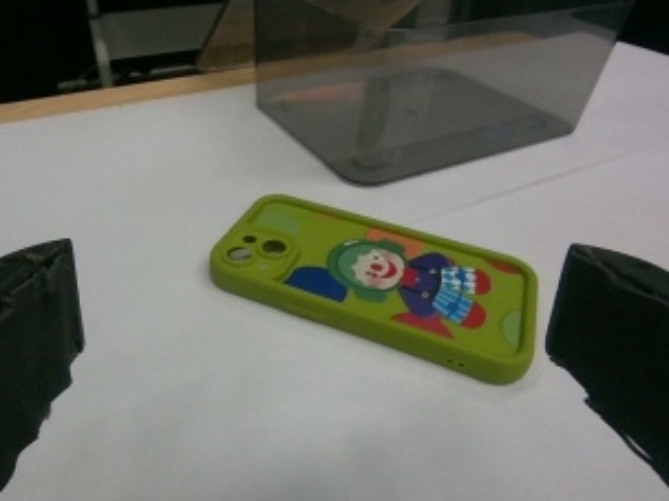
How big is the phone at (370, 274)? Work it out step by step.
Physical size: about 15.0 cm
Edge pixels: (232, 226), (532, 331)
Apparent size = sqrt((532 - 232)^2 + (331 - 226)^2) = 318 px
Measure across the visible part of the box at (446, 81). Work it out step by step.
Physical size: about 25.7 cm
Edge pixels: (257, 81), (597, 81)
Apparent size = 597 - 257 = 340 px
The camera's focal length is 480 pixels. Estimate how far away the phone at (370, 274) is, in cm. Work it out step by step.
Distance = focal length * physical size / apparent size = 480 * 15.0 / 318 = 22.6 cm
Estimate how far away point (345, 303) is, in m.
0.216
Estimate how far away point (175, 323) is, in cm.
22.0
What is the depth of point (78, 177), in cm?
31.8
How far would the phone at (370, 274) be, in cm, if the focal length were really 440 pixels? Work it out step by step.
Distance = focal length * physical size / apparent size = 440 * 15.0 / 318 = 20.8 cm
